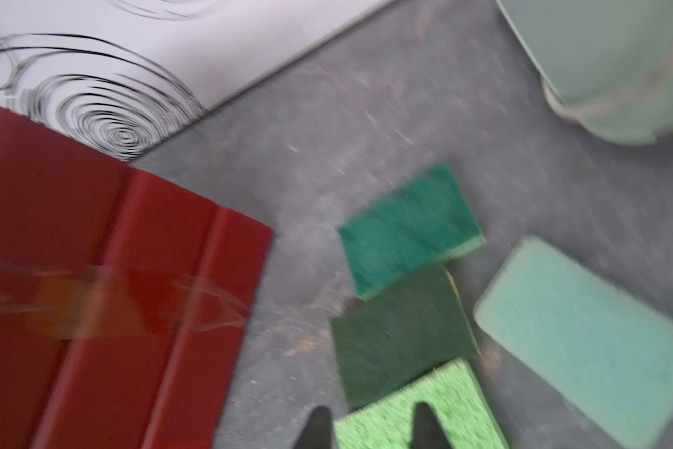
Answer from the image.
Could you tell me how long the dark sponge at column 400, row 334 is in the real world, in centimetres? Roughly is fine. Roughly 11 cm at its longest.
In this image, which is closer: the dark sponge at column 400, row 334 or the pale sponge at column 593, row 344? That's the pale sponge.
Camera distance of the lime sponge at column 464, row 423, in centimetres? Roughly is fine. Roughly 23 cm.
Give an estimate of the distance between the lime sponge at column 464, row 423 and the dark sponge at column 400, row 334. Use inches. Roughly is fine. Just about 3 in.
